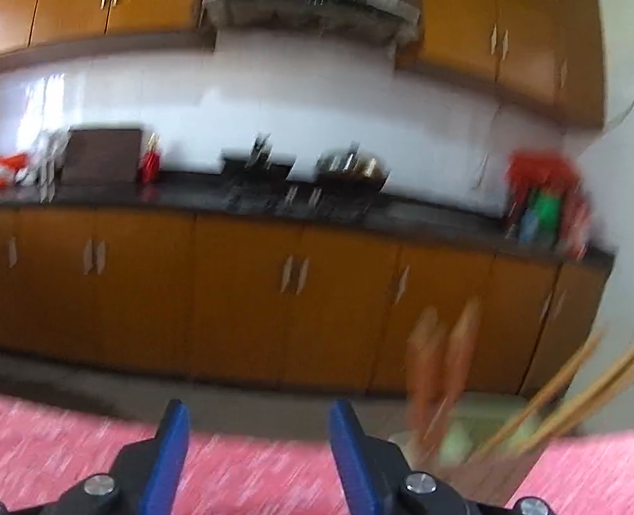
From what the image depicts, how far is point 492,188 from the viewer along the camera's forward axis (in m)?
2.00

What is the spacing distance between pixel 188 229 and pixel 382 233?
687 mm

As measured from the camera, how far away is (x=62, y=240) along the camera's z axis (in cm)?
127.5

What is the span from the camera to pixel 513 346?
160.0 centimetres

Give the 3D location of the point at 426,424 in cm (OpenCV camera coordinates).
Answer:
(7.0, 9.8, 21.9)

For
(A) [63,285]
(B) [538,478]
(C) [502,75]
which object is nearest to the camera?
(B) [538,478]

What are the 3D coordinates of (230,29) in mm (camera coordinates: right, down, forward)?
(-374, -1144, 1682)

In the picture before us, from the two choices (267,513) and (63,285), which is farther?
(63,285)

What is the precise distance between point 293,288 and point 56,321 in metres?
0.99

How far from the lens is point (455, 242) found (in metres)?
1.45

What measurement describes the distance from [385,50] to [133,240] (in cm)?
149.6

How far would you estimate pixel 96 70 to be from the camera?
164.5 cm

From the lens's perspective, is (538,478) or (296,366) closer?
(538,478)

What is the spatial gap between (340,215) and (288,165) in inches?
11.56

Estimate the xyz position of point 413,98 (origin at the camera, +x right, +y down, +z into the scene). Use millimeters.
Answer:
(506, -815, 1860)

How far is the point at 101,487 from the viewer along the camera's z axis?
64 mm

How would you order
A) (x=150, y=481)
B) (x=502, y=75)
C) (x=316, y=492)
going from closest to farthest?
(x=150, y=481)
(x=316, y=492)
(x=502, y=75)

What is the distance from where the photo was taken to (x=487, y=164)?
6.471ft

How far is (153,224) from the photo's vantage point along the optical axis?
1310 mm

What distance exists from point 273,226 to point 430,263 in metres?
0.60

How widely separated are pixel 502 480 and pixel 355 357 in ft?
4.27

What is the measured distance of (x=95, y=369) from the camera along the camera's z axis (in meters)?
1.47
